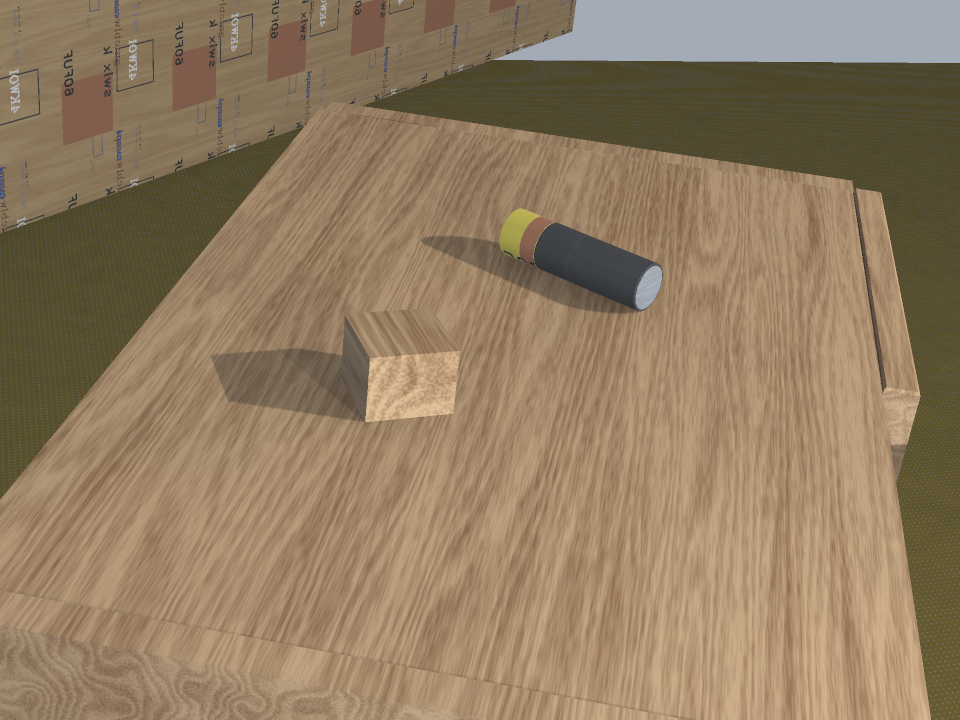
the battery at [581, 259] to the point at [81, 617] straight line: 278 mm
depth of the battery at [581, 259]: 617 mm
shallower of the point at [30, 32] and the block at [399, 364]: the block at [399, 364]
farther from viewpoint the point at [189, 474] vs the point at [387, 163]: the point at [387, 163]
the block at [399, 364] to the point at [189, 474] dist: 81 mm
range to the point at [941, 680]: 2542 mm
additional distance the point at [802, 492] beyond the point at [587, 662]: 88 mm
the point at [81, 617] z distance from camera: 413 mm
